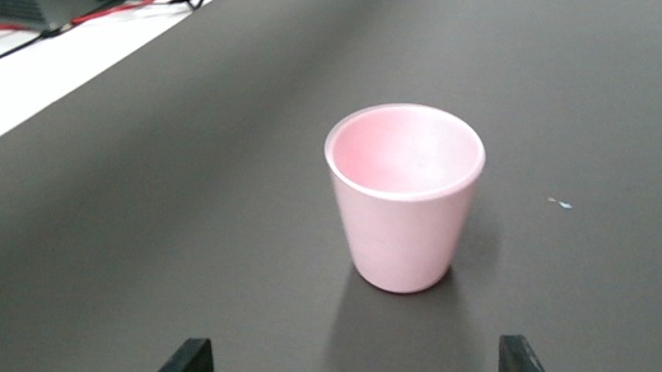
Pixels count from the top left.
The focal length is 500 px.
1. Any idea how wide the cup at pixel (406, 162) is, in centimetres? Answer in JSON.
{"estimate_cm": 6.8}
2. I'd like the distance from the camera to the cup at pixel (406, 162). [centimetres] Answer in JSON.
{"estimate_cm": 27.6}
3. What does the cup at pixel (406, 162) measure lengthwise, in centimetres? Answer in JSON.
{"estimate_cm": 9.9}
